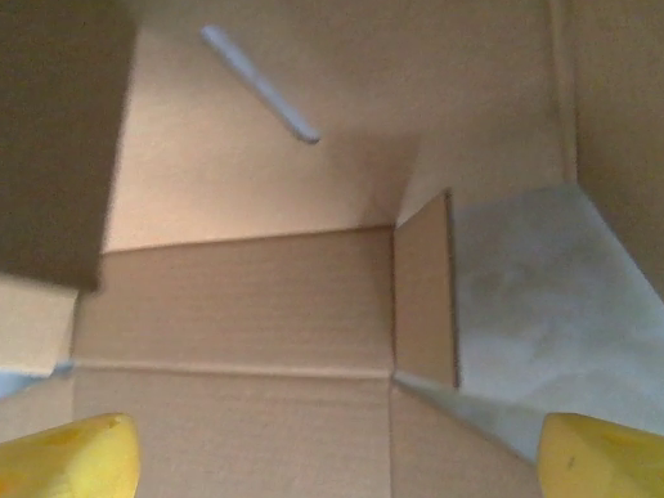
From where the picture was taken, the flat panel seen at (246, 308) is about 7.3 in away.
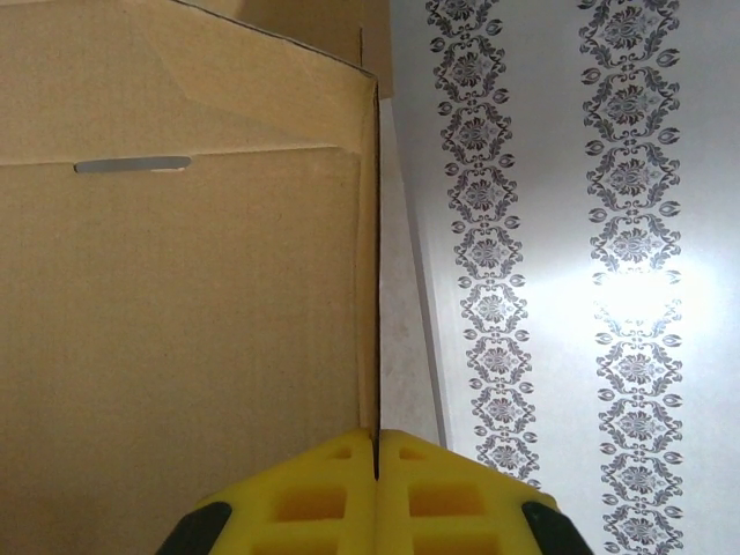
From where the picture was taken, point (611, 115) is about 15.1 in away.
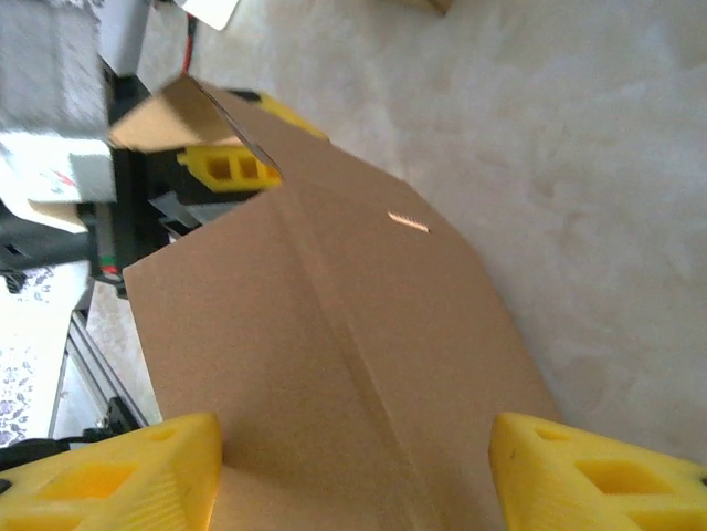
From where the picture was taken, the creased panel seen at (328, 334) is about 3.3 in away.
